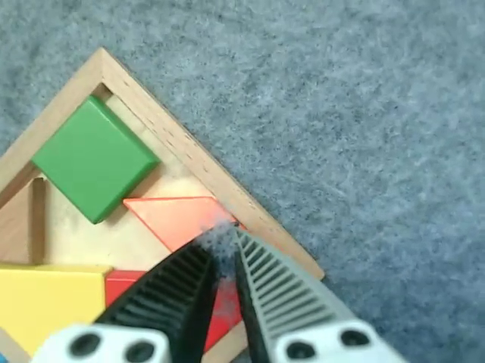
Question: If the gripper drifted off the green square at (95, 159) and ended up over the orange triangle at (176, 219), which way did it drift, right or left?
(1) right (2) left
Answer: 1

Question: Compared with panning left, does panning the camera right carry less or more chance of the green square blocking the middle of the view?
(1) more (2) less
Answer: 2

